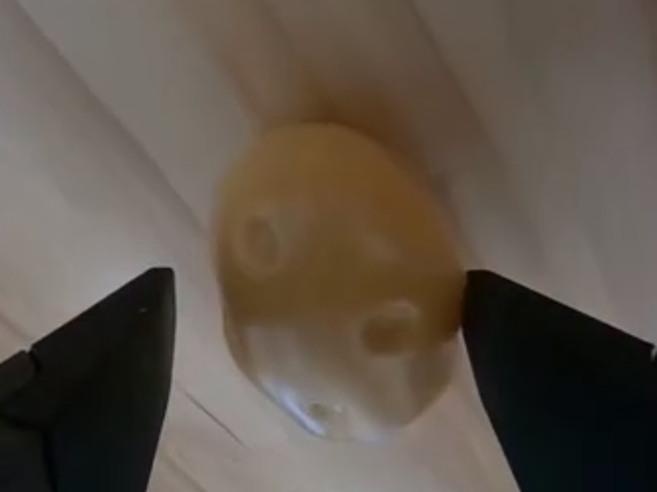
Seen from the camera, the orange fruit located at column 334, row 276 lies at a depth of 0.096 m.
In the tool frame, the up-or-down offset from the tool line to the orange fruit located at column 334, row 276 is 0.011 m up.
